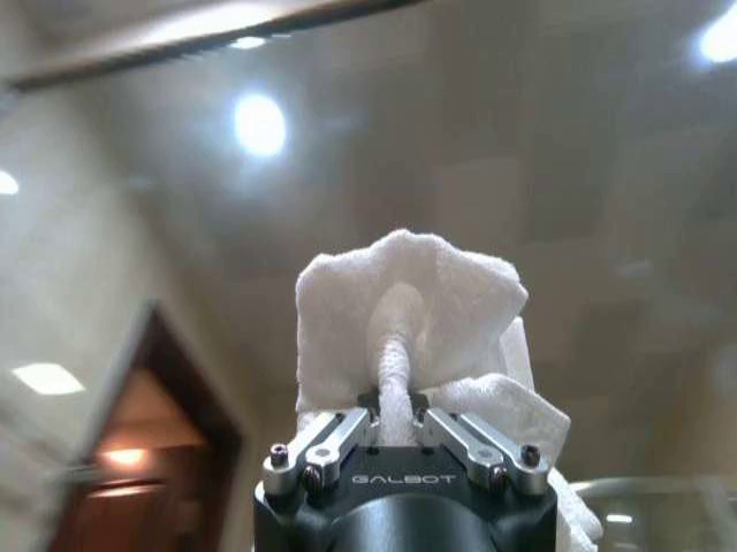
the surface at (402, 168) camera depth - 45.5 in
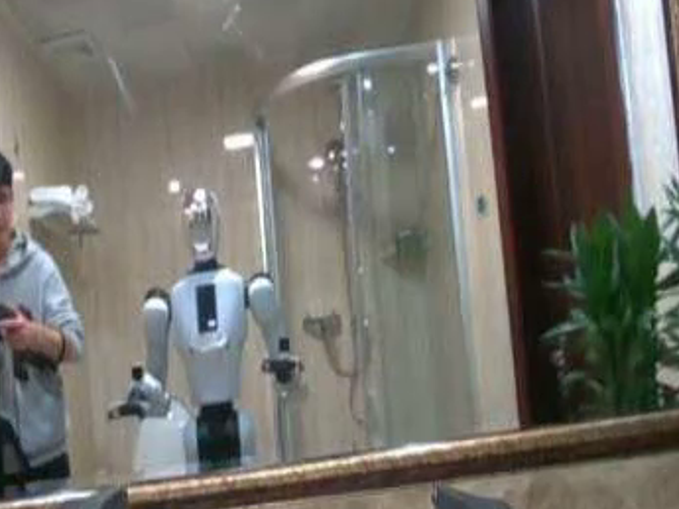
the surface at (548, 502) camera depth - 31.4 in
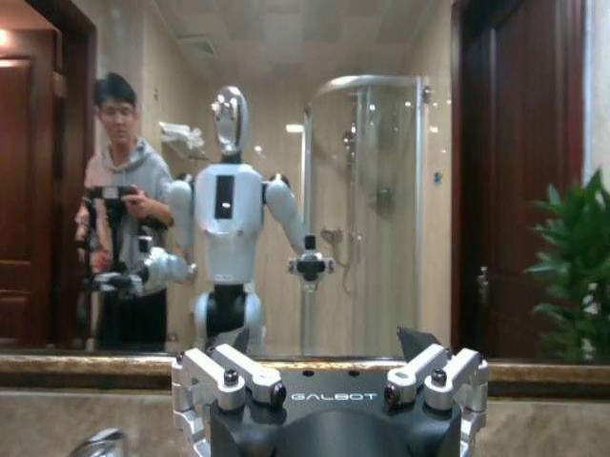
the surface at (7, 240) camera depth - 53.7 in
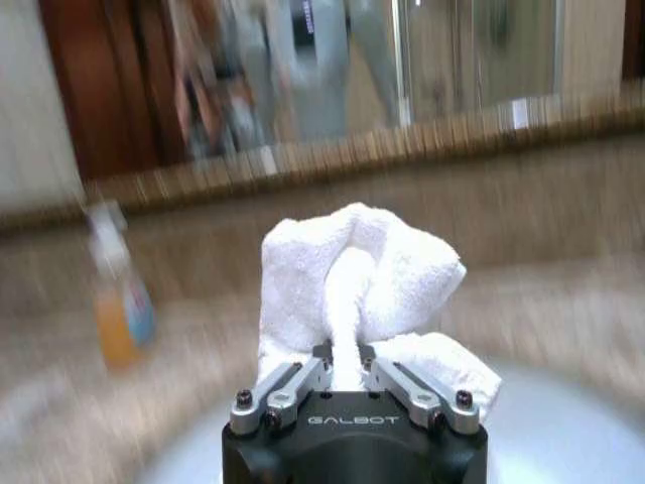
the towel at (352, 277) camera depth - 7.5 in
